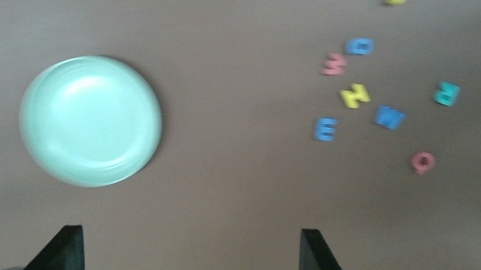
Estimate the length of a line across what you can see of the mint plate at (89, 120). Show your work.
Physical size ≈ 20.1 cm
Opposite edges: (90, 56), (90, 187)
Size in pixels = 187 − 56 = 131 px
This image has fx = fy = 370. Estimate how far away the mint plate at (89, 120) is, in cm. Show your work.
Distance = focal length × physical size / size in pixels = 370 × 20.1 / 131 = 56.8 cm
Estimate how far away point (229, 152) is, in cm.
59.5
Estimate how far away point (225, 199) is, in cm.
61.2
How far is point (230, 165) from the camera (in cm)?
60.0
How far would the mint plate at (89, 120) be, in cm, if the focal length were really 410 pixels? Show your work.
Distance = focal length × physical size / size in pixels = 410 × 20.1 / 131 = 62.9 cm
